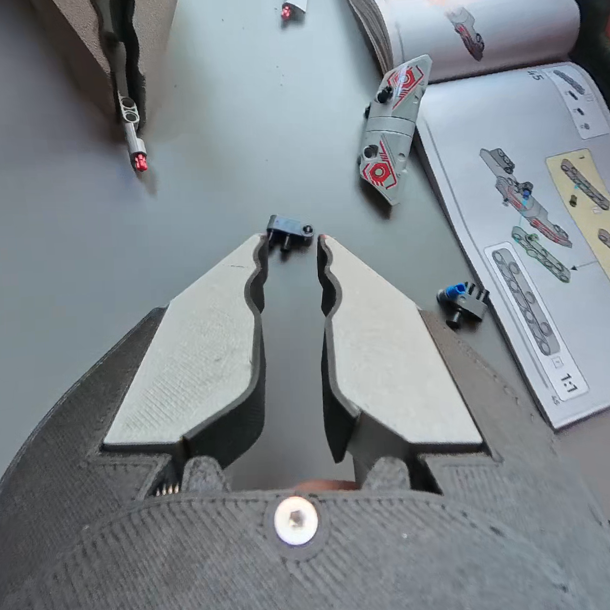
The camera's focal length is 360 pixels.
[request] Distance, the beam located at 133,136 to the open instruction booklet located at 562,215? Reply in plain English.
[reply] I get 23.0 centimetres.
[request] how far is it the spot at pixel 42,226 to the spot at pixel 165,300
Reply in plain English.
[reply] I get 6.9 centimetres.
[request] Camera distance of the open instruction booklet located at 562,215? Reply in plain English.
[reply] Close to 20.1 centimetres.
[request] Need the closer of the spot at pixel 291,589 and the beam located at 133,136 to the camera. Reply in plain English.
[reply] The spot at pixel 291,589, by the look of it.
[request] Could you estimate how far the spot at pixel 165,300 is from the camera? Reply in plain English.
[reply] Its depth is about 16.4 centimetres.
